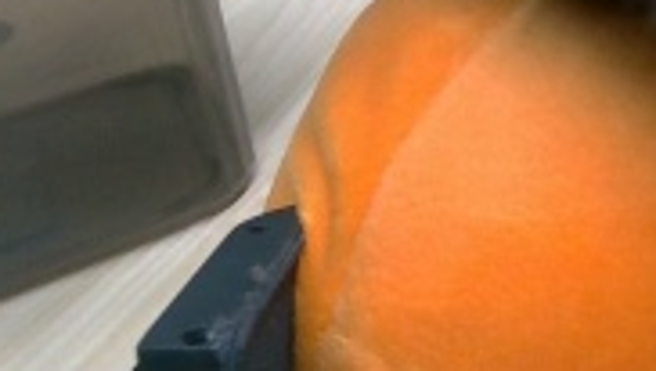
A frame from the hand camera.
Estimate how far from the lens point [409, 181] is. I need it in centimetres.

8 centimeters.

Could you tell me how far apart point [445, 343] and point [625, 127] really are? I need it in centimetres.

3 centimeters.

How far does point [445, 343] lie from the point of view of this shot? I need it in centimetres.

8 centimeters.

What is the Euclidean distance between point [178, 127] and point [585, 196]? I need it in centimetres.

21 centimeters.

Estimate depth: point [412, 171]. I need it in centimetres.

8 centimeters.

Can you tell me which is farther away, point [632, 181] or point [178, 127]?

Point [178, 127].

